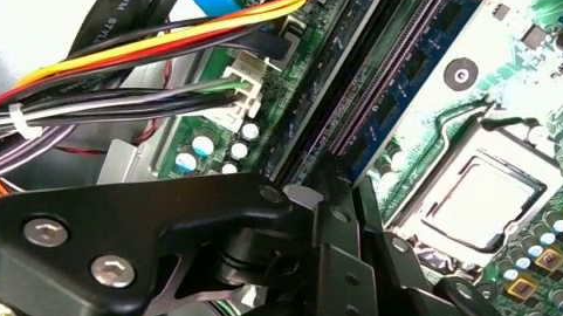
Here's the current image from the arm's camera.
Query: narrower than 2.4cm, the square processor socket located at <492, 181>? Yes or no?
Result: no
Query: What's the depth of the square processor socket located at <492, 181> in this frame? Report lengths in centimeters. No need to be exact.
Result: 18
